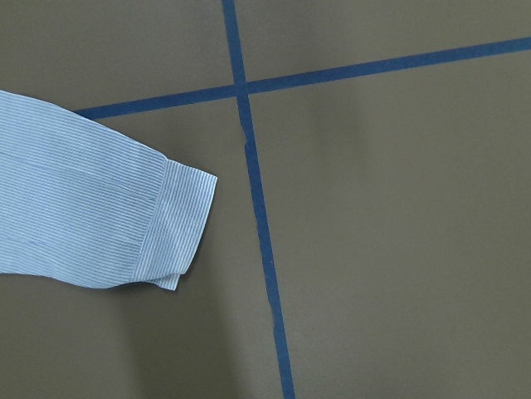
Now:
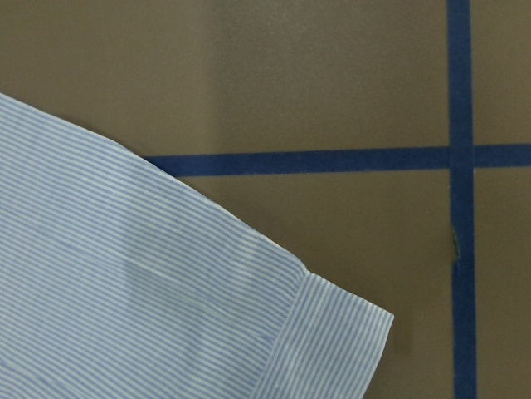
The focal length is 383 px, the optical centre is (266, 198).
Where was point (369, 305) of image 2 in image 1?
[202, 172]
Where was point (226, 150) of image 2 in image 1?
[116, 101]
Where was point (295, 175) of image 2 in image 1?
[156, 110]
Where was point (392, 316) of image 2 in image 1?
[215, 177]
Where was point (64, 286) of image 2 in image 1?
[37, 189]
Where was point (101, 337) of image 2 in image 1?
[63, 213]
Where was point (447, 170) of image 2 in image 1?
[235, 97]
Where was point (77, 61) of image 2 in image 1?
[25, 62]
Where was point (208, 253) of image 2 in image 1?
[114, 158]
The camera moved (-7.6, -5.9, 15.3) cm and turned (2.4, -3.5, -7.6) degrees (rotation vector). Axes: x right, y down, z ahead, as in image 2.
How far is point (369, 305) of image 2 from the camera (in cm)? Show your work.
Same point in image 1: (202, 172)
Lens distortion: small
Corrected for the turn = (202, 172) rotated by (-2.4, 3.5, 7.6) degrees = (229, 182)
Shift in x = 229 − 369 = -140 px
Pixels from centre = 229 − 266 = -37 px
Depth = (focal length × move right − pixels from centre × move ahead) ÷ shift = (383 × (-7.6) − (-37) × 15.3) ÷ (-140) = (-2910.8 − (-566.1)) ÷ (-140) = -2344.7 ÷ (-140) = 16.7 cm
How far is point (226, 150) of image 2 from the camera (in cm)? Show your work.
Same point in image 1: (116, 101)
Lens distortion: small
Corrected for the turn = (116, 101) rotated by (-2.4, 3.5, 7.6) degrees = (156, 103)
Shift in x = 156 − 226 = -70 px
Pixels from centre = 156 − 266 = -110 px
Depth = (focal length × move right − pixels from centre × move ahead) ÷ shift = (383 × (-7.6) − (-110) × 15.3) ÷ (-70) = (-2910.8 − (-1683)) ÷ (-70) = -1227.8 ÷ (-70) = 17.5 cm
